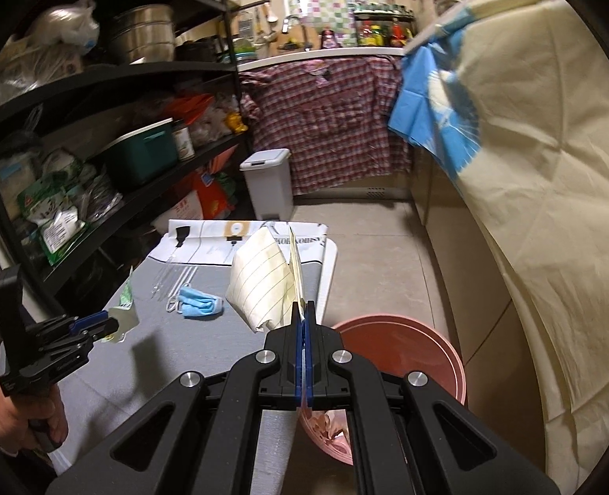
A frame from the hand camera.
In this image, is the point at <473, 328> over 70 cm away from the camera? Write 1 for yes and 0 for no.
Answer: 0
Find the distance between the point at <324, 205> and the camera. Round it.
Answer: 132 cm.
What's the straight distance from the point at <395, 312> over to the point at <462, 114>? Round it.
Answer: 59 cm.
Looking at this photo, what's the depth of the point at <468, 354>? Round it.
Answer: 41 cm.
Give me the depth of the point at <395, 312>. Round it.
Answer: 71 cm.
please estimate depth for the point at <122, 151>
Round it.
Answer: 49 cm.
